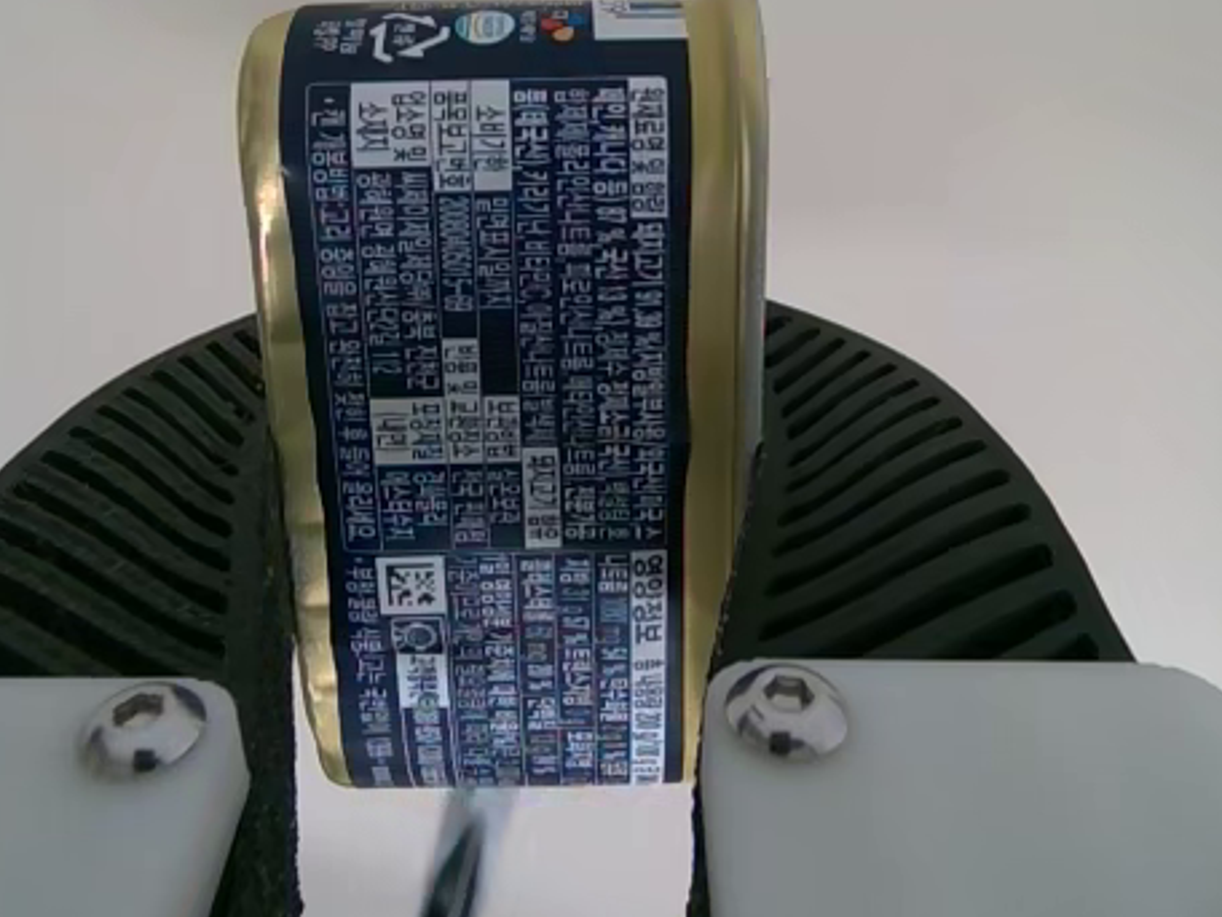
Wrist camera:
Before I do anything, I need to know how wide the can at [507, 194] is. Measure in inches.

Something like 1.8 in.

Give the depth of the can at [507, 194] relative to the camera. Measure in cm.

Roughly 9.2 cm from the viewpoint.

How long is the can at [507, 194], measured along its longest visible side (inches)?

About 3.1 in.

